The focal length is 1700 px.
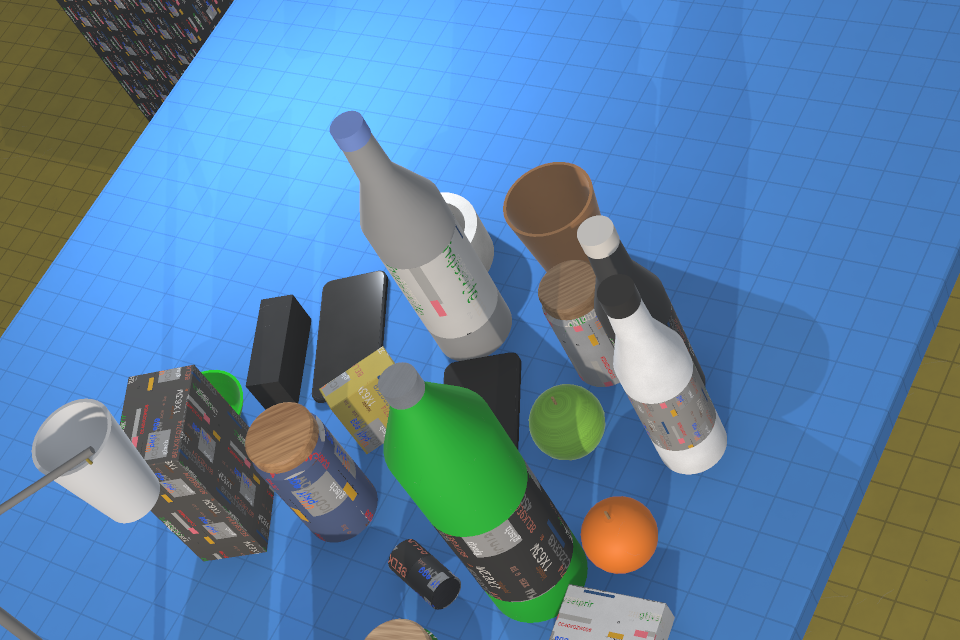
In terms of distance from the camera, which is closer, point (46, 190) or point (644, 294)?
point (644, 294)

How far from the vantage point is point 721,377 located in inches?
58.63

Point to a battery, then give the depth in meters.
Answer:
(424, 574), 1.442 meters

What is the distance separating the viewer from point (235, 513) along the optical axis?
4.956ft

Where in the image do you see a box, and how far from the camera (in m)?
[361,400], 1.529 m

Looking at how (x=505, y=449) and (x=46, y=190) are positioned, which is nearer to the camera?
(x=505, y=449)

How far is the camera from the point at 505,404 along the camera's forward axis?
5.071 ft

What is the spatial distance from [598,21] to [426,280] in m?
0.45

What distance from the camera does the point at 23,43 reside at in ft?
12.19

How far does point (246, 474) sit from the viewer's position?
1545 millimetres

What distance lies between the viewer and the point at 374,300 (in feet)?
5.50

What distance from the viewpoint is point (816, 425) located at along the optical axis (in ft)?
4.68

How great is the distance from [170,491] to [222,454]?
61mm

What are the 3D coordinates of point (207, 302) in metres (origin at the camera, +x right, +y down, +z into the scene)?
(-0.284, -0.018, 1.769)

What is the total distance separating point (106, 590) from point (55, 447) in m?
0.38

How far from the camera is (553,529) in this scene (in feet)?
4.45

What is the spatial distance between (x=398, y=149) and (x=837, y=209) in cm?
48.9

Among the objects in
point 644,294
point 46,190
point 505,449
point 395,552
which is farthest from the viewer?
point 46,190

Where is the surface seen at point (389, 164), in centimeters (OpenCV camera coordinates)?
(-7.6, -13.1, 143.0)
